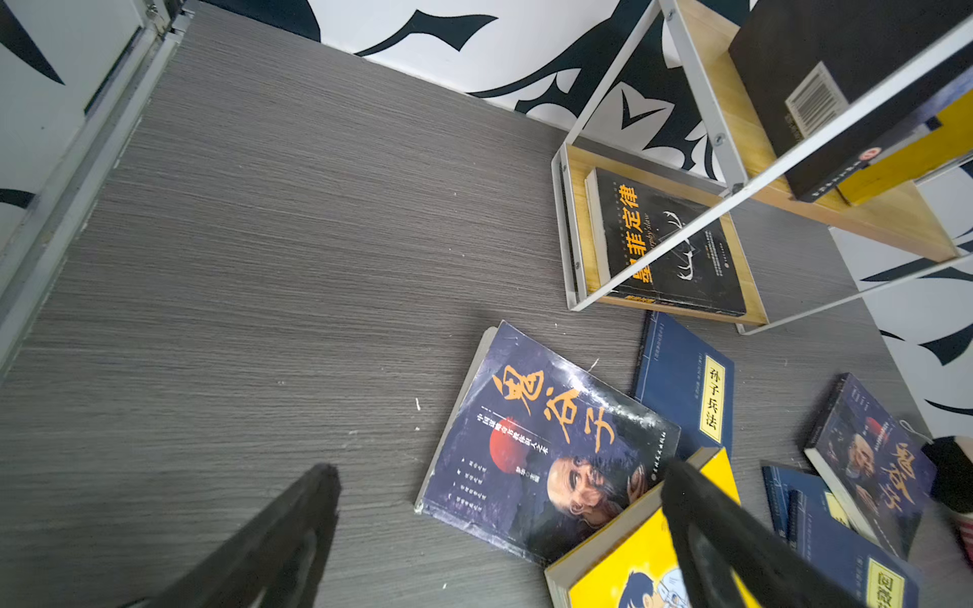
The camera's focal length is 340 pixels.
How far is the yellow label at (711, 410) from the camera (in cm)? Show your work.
Physical size ≈ 8.7 cm
Edges: (710, 437), (715, 361)
Size in the image = √((715 - 710)² + (437 - 361)²) = 76 px
Depth = focal length × physical size / size in the image = 340 × 8.7 / 76 = 38.9 cm
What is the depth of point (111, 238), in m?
0.251
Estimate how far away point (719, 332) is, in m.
0.464
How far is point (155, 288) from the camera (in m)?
0.249
